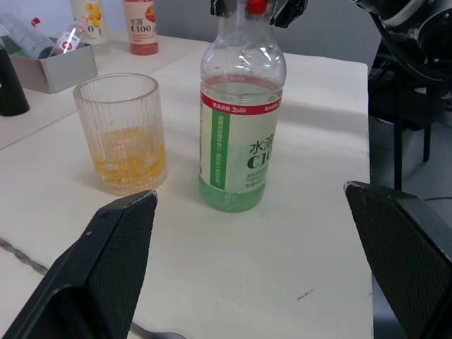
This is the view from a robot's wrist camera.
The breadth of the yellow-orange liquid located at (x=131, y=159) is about 6 cm.
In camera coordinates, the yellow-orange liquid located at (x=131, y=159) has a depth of 24 cm.
